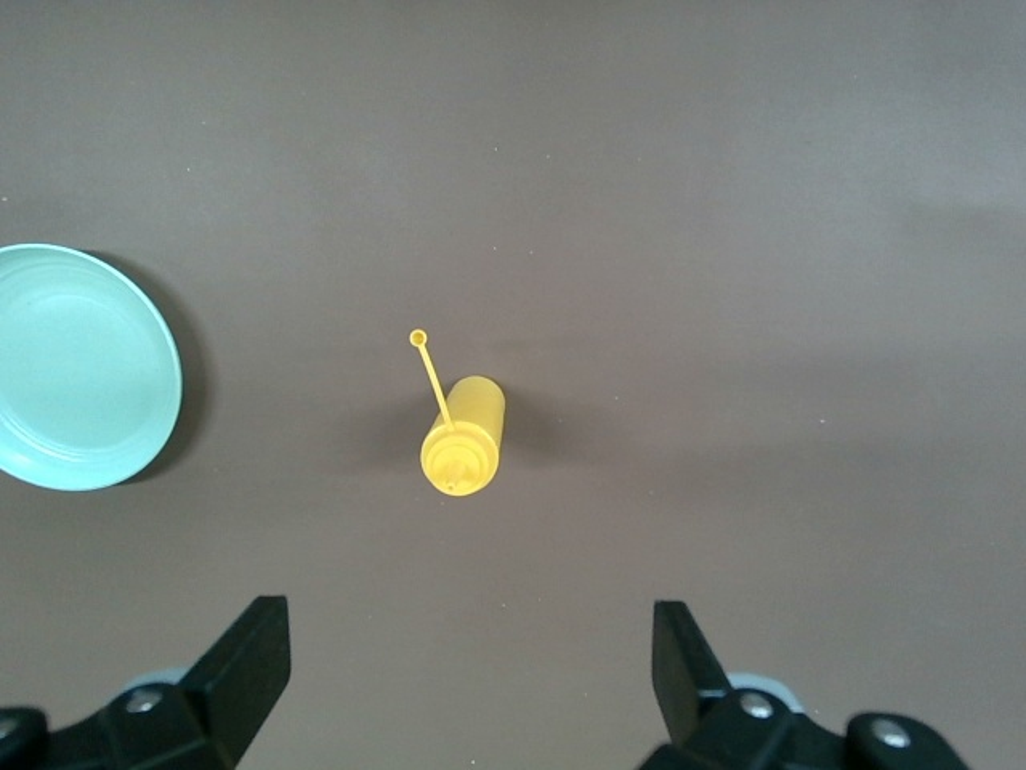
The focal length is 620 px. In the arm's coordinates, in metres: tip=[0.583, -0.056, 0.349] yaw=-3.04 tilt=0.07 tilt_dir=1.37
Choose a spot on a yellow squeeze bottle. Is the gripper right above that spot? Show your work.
Yellow squeeze bottle: at (465, 437)
Spot straight below the gripper: (508, 382)
Gap right in the image ≈ -0.022 m
Gap up in the image ≈ -0.007 m
Image right, in the arm's axes = (cos(yaw), sin(yaw)) = (cos(-3.04), sin(-3.04)) = (-0.995, -0.101)
Image up, in the arm's axes = (-sin(yaw), cos(yaw)) = (0.101, -0.995)
Move = gap right * image right + gap up * image up = -0.022 * (-0.995, -0.101) + (-0.007) * (0.101, -0.995) = (0.021, 0.009) m
New position = tip + move = (0.583, -0.056) + (0.021, 0.009) = (0.604, -0.047) m
Length of the move = sqrt(0.021^2 + 0.009^2) = 0.023 m
Lined up (within 0.02 m)? 0.023 >= 0.02, so no
